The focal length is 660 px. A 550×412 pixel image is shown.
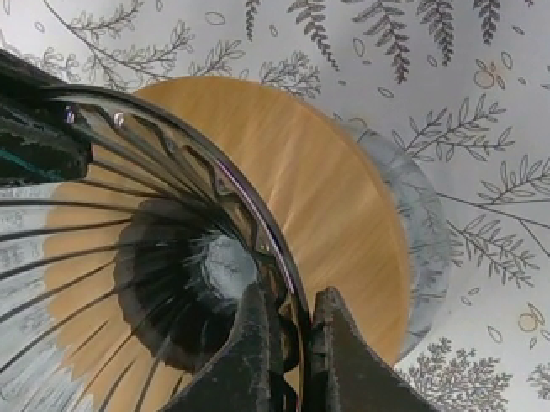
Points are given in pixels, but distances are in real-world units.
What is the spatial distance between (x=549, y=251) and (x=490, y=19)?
0.310ft

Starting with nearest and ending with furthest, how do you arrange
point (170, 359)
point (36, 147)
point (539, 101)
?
point (36, 147) → point (170, 359) → point (539, 101)

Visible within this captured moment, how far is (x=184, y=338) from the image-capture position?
21.2 cm

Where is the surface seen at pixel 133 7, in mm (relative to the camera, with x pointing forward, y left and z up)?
(319, 67, 94)

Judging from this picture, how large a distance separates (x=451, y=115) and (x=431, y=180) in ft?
0.091

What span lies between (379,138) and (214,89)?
110mm

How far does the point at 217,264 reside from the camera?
0.224m

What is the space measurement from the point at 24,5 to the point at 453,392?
282 mm

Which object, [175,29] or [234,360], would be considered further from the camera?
[175,29]

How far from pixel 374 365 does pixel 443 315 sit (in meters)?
0.188

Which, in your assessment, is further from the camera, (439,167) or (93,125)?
(439,167)

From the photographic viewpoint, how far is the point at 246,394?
0.087 metres

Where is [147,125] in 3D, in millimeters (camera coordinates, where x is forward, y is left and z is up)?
(146, 28, 18)

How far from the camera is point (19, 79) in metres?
0.143

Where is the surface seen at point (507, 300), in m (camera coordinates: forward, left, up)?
(0.263, -0.095, -0.038)

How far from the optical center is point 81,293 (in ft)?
0.671

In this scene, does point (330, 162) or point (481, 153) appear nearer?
point (330, 162)

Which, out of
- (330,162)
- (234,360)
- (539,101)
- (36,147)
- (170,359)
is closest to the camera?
(234,360)

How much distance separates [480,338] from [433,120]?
0.305 feet

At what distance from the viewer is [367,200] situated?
6.81 inches

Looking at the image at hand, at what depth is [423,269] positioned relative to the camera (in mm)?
276

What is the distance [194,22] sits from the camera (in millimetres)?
308

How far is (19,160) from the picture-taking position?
0.485ft
